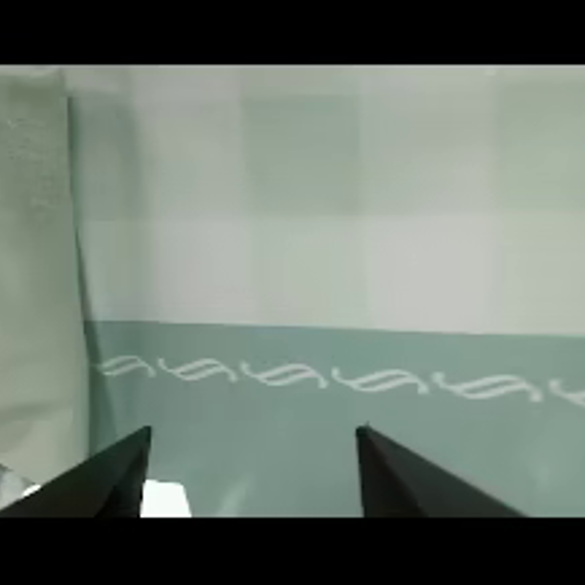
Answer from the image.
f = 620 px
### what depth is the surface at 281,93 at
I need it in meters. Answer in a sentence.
Measured from the camera, the surface at 281,93 is 0.208 m away.

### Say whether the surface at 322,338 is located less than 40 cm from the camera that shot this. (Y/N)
Y

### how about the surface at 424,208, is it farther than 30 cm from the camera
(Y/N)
N

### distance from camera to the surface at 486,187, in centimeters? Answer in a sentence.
Relative to the camera, the surface at 486,187 sits at a depth of 20.0 cm.

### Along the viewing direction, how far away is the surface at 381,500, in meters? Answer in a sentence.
In this image, the depth of the surface at 381,500 is roughly 0.172 m.

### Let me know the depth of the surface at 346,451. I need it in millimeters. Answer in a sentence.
The estimated depth of the surface at 346,451 from the camera is 237 mm.

